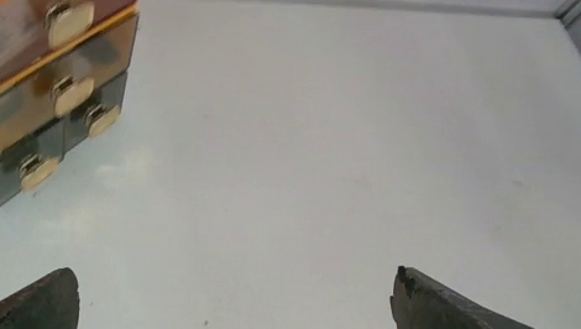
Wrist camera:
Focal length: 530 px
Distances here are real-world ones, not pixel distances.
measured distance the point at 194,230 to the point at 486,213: 36 cm.
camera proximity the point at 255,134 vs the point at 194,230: The point at 194,230.
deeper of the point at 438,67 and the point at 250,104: The point at 438,67.
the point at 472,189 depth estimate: 68 cm.
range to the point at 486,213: 66 cm.
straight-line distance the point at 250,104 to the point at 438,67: 30 cm.
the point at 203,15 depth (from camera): 66 cm.
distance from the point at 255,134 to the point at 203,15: 18 cm.
